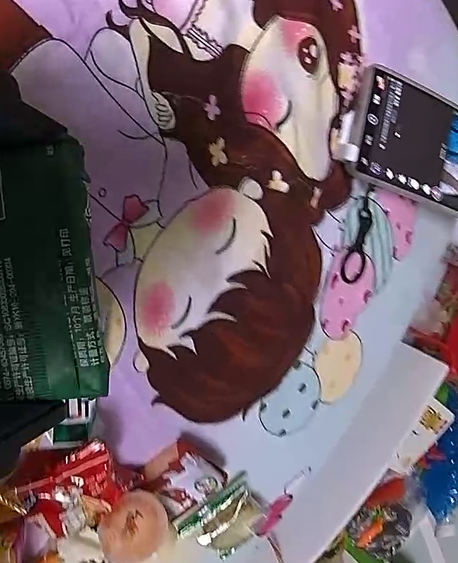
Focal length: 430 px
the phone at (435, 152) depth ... 26.7 cm.
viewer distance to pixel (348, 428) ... 41.0 cm.
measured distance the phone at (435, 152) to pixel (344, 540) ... 52.7 cm.
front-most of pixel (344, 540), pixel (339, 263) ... Pixel (339, 263).
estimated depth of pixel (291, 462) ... 33.9 cm.
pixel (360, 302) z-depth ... 31.6 cm.
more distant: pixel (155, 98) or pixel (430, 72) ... Pixel (430, 72).
